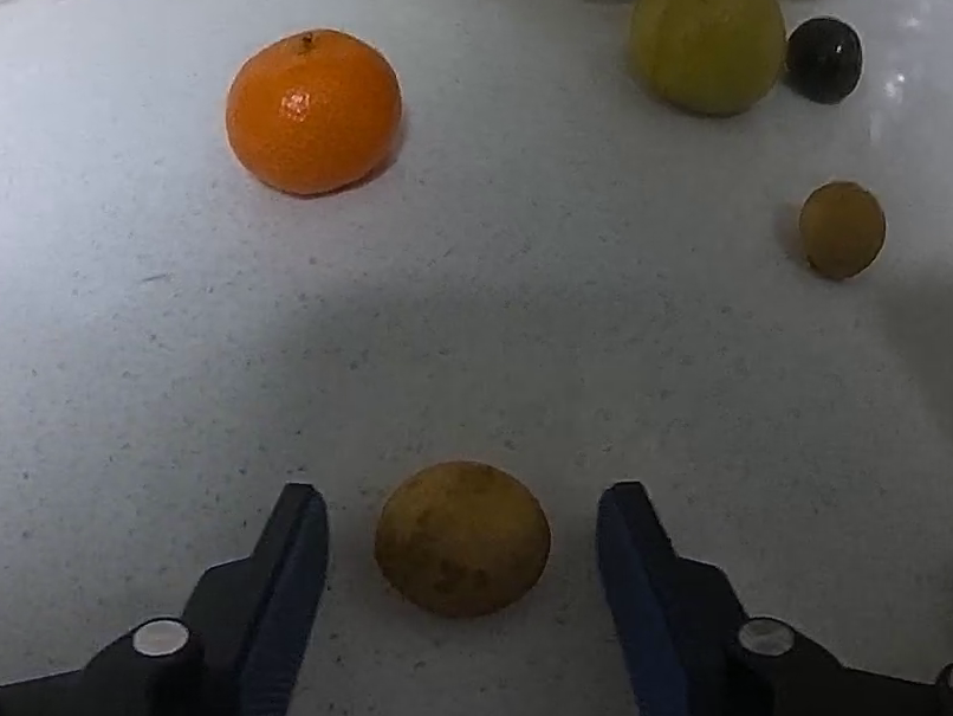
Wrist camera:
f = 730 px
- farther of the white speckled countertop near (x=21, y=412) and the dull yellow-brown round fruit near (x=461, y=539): white speckled countertop
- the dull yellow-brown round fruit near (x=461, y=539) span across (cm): 2.7
